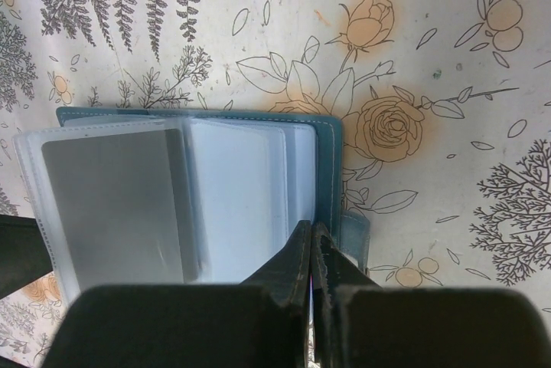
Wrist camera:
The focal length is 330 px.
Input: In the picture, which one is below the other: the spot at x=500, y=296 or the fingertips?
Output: the spot at x=500, y=296
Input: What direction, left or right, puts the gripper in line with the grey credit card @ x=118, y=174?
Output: left
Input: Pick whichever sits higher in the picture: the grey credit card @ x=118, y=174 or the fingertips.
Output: the grey credit card @ x=118, y=174
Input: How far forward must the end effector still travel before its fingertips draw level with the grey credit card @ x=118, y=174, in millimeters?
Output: 18 millimeters
